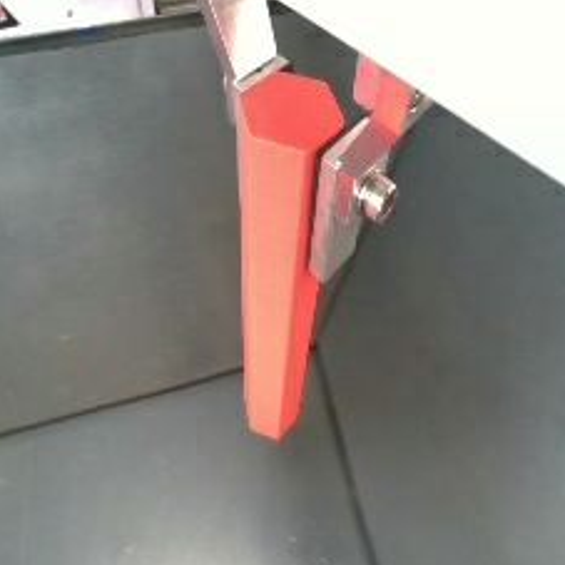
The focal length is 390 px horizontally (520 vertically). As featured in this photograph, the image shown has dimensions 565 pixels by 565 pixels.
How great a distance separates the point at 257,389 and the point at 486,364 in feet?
0.511

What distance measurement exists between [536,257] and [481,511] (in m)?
0.124

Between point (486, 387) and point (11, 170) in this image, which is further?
point (11, 170)

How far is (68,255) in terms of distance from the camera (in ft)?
0.960

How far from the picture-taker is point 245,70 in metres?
0.126

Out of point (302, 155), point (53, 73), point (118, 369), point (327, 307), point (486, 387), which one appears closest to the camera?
point (302, 155)

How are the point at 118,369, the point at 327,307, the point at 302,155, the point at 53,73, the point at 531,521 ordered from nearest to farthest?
the point at 302,155, the point at 531,521, the point at 53,73, the point at 118,369, the point at 327,307

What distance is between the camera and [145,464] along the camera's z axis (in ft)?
1.000

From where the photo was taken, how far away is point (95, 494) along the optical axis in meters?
0.293

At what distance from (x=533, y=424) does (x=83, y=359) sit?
31.9 centimetres

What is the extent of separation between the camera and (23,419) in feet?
0.997

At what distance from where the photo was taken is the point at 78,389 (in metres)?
0.310

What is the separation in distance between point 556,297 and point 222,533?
0.832ft

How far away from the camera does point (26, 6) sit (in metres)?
0.391

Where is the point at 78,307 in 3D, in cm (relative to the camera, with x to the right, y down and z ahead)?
(-16.1, 1.5, 30.0)

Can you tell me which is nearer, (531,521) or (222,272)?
(531,521)

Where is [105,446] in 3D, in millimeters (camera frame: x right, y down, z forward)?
(-145, 101, 309)

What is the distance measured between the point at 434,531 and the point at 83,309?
282mm

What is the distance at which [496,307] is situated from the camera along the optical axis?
259 millimetres

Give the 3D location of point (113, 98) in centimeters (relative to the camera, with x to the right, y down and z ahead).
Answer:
(-12.4, -10.1, 28.3)

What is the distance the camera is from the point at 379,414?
0.970ft

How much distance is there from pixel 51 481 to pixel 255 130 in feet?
0.959

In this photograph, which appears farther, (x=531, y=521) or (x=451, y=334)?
(x=451, y=334)
